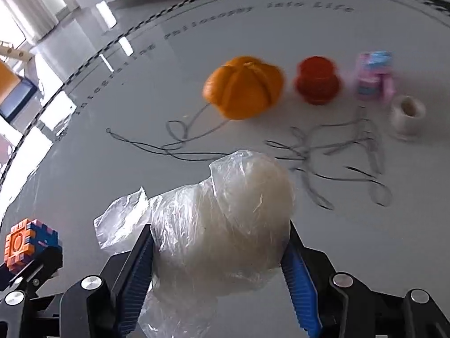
Input: Scanning the image like a line of Arabic text, which would you come to first, the orange pumpkin-shaped toy at 245,86 or the red toy at 318,82?
Output: the red toy
Input: If the image is split into two equal columns numbered 0 and 1 from the right, which holds the red toy at 318,82, column 1 or column 0?
Output: column 0
